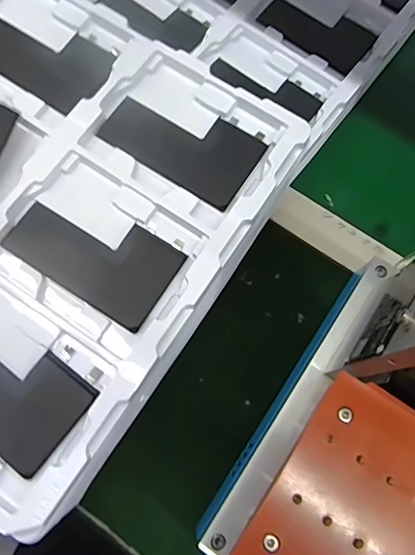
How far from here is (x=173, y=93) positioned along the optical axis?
339 mm

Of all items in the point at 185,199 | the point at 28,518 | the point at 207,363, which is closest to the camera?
the point at 28,518

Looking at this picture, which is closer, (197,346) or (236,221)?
(236,221)

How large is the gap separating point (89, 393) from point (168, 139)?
18.1cm

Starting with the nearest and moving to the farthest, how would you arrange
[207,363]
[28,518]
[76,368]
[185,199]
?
[28,518], [76,368], [185,199], [207,363]

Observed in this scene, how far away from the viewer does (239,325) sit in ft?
1.354

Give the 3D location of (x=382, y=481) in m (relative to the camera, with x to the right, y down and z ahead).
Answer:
(0.103, 0.119, 0.276)

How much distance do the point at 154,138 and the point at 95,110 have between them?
0.045 meters

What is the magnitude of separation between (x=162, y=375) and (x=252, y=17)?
1.162ft

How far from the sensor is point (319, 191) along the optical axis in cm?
45.5

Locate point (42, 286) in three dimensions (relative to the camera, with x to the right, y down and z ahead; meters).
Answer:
(-0.106, 0.005, 0.294)

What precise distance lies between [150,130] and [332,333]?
0.200 meters

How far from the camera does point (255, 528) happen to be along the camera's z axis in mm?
270

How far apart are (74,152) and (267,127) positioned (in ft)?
0.453

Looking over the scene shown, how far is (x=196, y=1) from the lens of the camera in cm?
46.3

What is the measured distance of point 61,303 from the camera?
293 mm

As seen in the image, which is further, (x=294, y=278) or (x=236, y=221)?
(x=294, y=278)

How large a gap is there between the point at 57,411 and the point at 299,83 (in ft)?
1.190

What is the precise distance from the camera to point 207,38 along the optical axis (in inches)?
17.47

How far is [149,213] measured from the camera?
1.021ft

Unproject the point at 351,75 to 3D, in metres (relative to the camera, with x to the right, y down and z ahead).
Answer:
(0.135, -0.190, 0.441)

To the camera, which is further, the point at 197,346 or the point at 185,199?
the point at 197,346

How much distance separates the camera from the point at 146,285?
0.299m
